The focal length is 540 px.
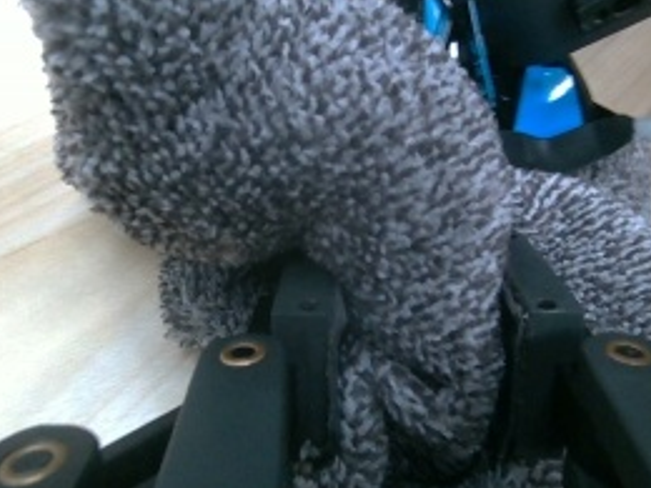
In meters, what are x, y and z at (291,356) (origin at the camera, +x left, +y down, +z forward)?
(0.004, 0.014, 0.069)

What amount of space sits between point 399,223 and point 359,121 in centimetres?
1.4

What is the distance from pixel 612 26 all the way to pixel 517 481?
3.57 inches

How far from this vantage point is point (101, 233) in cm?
12.4

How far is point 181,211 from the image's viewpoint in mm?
67

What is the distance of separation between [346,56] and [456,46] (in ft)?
0.238

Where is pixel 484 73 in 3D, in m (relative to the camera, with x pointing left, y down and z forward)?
(-0.036, -0.039, 0.120)

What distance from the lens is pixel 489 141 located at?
0.070 m

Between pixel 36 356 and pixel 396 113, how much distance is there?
88mm

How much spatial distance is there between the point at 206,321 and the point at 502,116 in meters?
0.080

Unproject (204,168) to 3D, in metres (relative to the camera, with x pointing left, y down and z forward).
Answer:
(0.014, -0.009, 0.063)

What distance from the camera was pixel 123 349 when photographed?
0.113m

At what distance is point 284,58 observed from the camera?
0.061m

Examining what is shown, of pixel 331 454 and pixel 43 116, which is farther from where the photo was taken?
pixel 43 116

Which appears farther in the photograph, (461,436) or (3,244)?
(3,244)

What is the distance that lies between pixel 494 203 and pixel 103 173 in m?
0.049

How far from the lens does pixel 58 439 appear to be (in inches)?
2.20

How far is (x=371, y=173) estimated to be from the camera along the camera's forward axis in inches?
2.56

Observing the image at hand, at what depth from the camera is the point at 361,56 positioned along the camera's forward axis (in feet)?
0.207

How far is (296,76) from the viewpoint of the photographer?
0.061 metres
